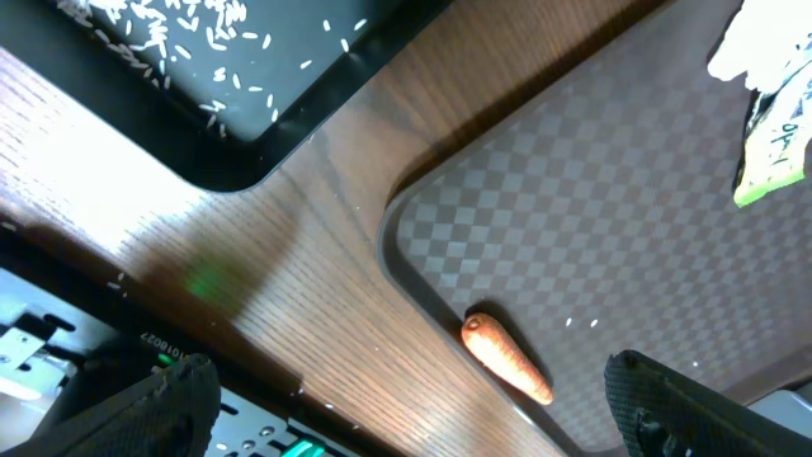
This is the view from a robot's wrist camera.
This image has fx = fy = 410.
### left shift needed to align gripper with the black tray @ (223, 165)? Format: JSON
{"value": true}

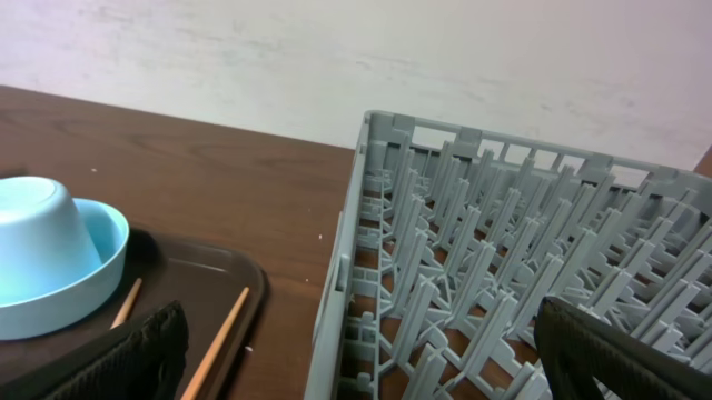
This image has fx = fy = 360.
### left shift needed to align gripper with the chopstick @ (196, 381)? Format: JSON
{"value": true}

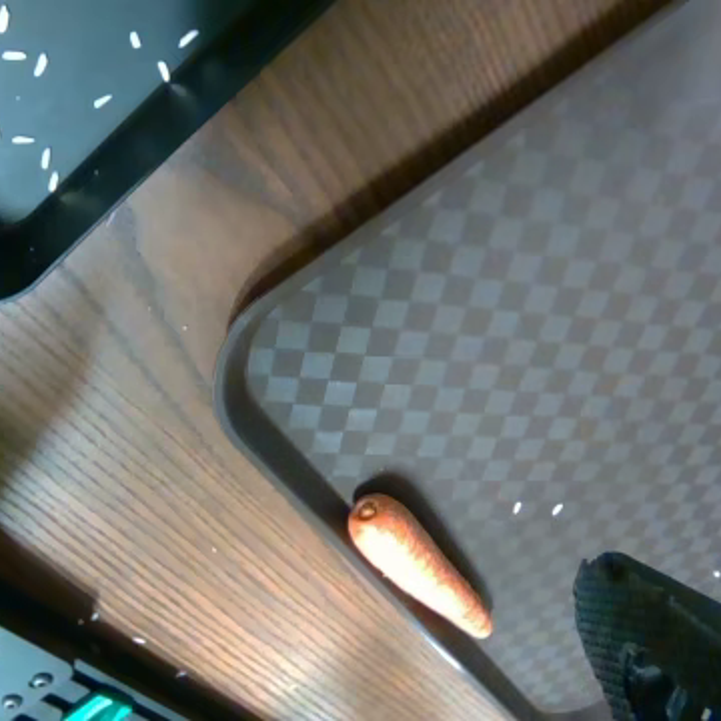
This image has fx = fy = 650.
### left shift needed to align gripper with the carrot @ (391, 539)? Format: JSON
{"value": false}

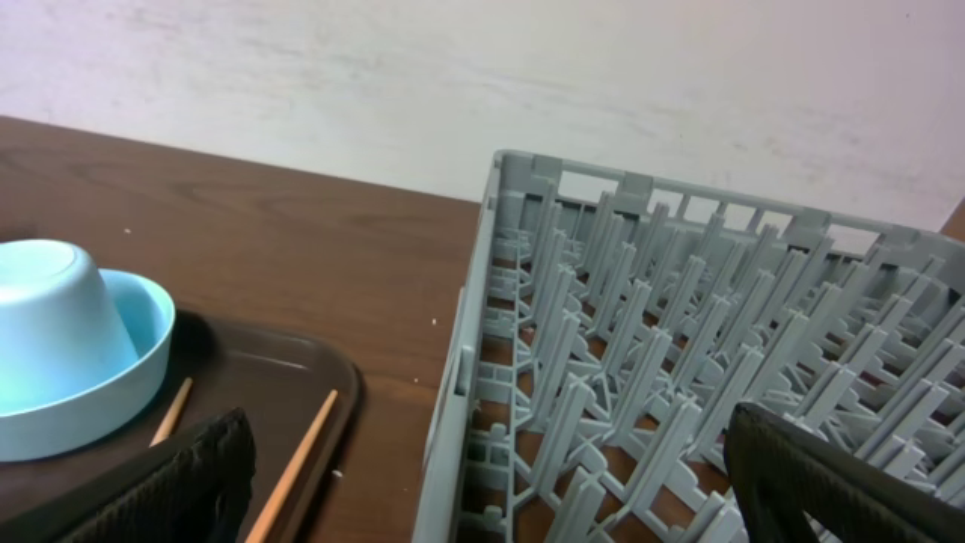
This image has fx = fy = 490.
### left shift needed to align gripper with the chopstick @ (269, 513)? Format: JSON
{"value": true}

